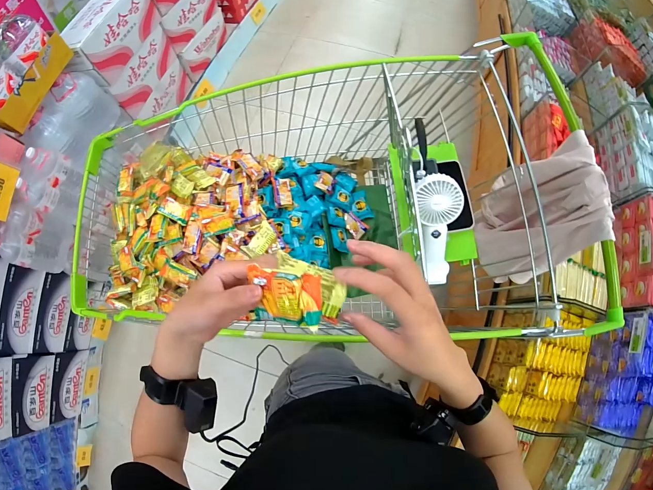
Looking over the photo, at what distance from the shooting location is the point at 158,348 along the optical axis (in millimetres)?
283

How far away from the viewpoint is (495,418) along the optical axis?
0.294 metres

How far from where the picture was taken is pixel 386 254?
0.247 meters

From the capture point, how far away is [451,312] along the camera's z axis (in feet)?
3.824

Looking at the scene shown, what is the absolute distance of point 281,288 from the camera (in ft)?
0.779

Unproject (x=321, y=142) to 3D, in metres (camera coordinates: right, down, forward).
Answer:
(-0.020, -0.491, 1.474)

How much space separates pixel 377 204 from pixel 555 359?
25.86 inches

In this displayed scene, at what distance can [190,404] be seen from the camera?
10.71 inches

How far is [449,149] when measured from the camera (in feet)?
2.118

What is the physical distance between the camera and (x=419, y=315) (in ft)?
0.788

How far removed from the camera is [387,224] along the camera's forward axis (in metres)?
0.885

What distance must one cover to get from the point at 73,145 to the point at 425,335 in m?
1.122

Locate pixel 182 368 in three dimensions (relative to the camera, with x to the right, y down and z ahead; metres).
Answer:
(-0.150, 0.130, 0.290)

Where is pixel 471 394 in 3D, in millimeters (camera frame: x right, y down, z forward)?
(146, 147, 267)

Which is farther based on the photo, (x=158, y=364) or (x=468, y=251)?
(x=468, y=251)

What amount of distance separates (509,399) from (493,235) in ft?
1.303

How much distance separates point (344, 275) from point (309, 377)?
0.924 feet

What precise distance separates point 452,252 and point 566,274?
12.09 inches

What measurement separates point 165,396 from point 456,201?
50.5 cm
